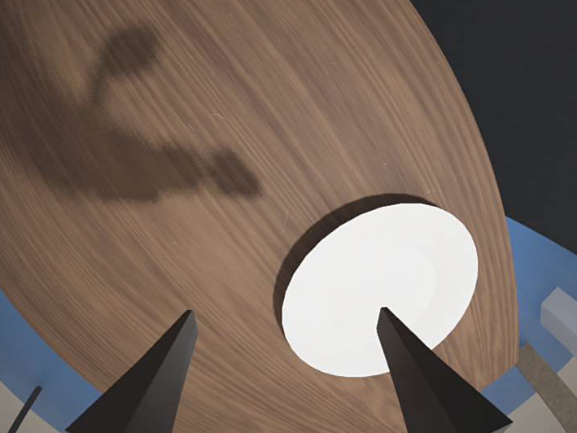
[request] 0.1 meters — is the spot at pixel (50, 219) closer than that to the camera?
[reply] no
[request] Compared with the plate @ (373, 275), is the spot at pixel (364, 430) farther from the camera?
[reply] yes
[request] What's the depth of the spot at pixel (108, 365) in this frame? Reply in plain English.
[reply] About 0.299 meters from the camera.
[request] Which object has the greater depth, the spot at pixel (346, 309) or the spot at pixel (455, 137)? Reply in plain English.
[reply] Probably the spot at pixel (346, 309).
[request] Range to the spot at pixel (509, 341)? Reply in plain English.
[reply] The depth is 0.340 meters.
[request] In this picture, how far from the camera is the spot at pixel (277, 317)? Reply in plain English.
[reply] 0.275 meters or so.
[request] Kindly provide the distance between the spot at pixel (455, 137) and the plate @ (373, 275). Reply in plain English.
[reply] 0.161 meters or so.
[request] Please determine how far apart the spot at pixel (346, 309) and the spot at pixel (277, 317) are. Reply in plain English.
[reply] approx 0.073 meters
